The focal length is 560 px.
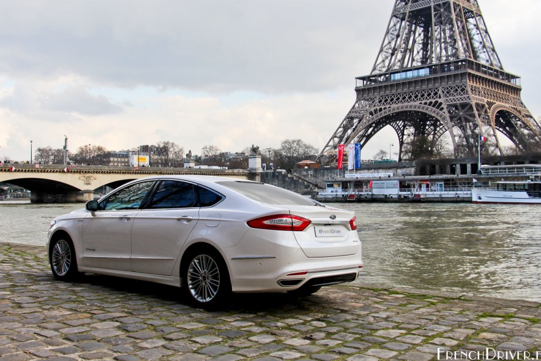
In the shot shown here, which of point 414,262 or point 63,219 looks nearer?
point 63,219

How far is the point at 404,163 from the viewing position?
246ft

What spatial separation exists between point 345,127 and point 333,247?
217 feet

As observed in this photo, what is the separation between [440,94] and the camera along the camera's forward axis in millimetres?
63191

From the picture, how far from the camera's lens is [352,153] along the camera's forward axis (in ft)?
215

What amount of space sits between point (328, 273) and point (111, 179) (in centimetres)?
6246

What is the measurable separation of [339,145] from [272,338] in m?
62.9

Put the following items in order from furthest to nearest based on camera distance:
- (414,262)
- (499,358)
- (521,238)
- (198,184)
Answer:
(521,238) > (414,262) > (198,184) > (499,358)

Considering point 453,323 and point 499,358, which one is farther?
point 453,323

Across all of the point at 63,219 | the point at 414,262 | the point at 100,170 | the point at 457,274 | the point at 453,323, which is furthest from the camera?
the point at 100,170

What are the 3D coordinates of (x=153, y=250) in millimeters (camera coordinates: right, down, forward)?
(-1242, 743, 5936)

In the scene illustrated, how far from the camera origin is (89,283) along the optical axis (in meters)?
6.95

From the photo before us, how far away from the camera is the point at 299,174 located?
262 ft

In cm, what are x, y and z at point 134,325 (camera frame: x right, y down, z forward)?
(-116, 124, 476)

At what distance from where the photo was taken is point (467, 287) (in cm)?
919

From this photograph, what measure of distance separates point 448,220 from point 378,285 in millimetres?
23296

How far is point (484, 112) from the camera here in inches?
2438

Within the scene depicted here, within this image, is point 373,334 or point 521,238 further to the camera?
point 521,238

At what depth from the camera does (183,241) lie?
5.63 meters

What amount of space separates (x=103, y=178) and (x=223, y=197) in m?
61.5

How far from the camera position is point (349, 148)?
213 ft

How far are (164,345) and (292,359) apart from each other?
99 cm

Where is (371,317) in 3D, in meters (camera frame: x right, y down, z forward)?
(0.95, 1.29, 5.23)
